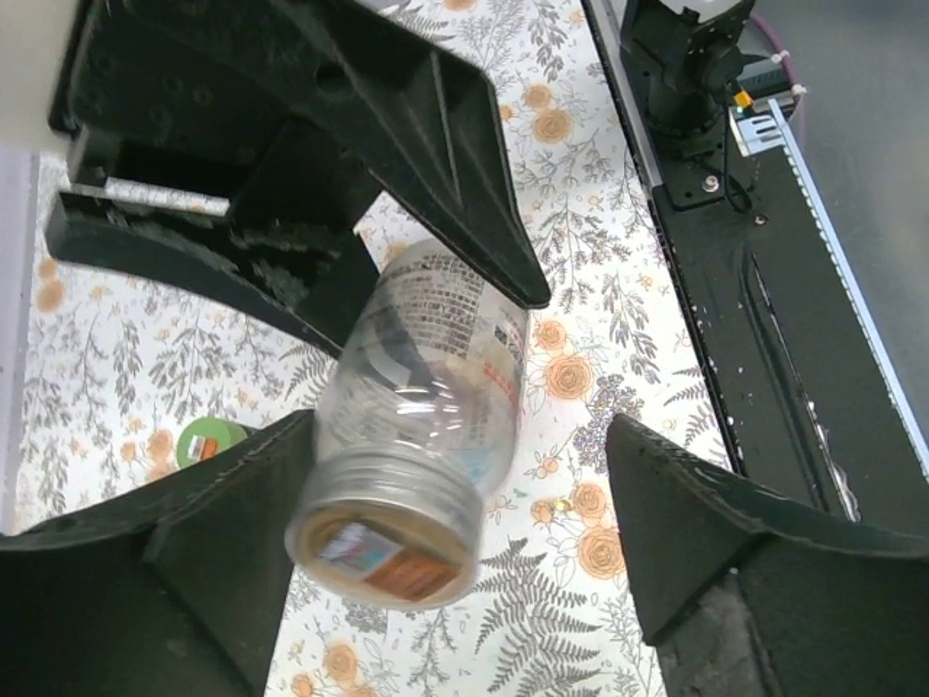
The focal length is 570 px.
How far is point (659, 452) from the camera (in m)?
0.114
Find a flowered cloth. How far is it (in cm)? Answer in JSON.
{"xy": [134, 356], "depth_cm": 61.1}
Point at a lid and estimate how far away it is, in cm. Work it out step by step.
Position in the image: (385, 530)
Edge pixels: (304, 501), (478, 551)
Size in the image = √((478 - 304)² + (551 - 501)²) = 181 px
Actual size ≈ 3.5 cm
Depth = focal length · actual size / size in the image = 570 · 3.5 / 181 = 11.0 cm
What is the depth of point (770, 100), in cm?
52.2
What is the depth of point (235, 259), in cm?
17.6
